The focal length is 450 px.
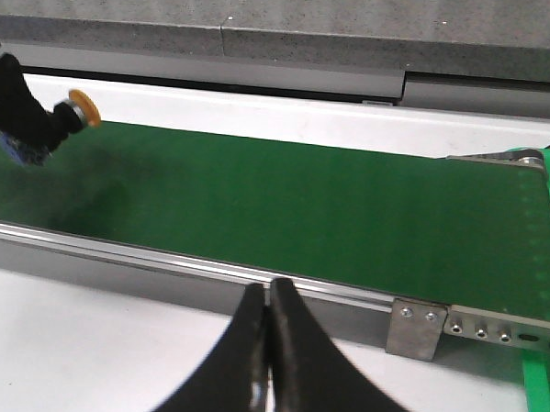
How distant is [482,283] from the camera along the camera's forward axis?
0.998ft

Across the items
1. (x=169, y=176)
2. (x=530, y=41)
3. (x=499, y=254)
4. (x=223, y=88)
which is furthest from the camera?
(x=223, y=88)

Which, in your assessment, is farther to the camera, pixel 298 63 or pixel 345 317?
pixel 298 63

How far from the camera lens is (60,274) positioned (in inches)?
16.28

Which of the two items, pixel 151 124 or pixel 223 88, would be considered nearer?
pixel 151 124

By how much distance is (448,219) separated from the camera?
13.60 inches

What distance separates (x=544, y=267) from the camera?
31.0cm

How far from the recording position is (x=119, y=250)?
35.1cm

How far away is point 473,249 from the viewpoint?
0.325m

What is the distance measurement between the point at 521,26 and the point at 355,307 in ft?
1.293

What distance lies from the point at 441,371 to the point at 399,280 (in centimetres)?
8.3

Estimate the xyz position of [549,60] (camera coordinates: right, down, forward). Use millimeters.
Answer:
(285, -152, 476)

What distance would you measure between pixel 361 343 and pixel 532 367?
0.113m

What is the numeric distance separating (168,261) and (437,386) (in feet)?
0.703

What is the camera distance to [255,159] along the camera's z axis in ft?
1.337

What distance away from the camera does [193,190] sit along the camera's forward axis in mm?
383

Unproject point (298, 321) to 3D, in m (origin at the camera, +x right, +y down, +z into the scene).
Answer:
(0.005, 0.023, 0.090)

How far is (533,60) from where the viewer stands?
0.480 meters

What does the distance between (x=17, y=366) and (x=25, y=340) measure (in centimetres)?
2.2

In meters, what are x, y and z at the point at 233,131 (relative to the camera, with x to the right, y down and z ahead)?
(-0.052, -0.093, 0.561)

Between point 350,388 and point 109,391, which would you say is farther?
point 109,391

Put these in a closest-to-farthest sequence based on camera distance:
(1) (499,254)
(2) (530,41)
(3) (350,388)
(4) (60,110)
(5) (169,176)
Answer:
1. (3) (350,388)
2. (1) (499,254)
3. (4) (60,110)
4. (5) (169,176)
5. (2) (530,41)

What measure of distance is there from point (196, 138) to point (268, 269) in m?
0.172
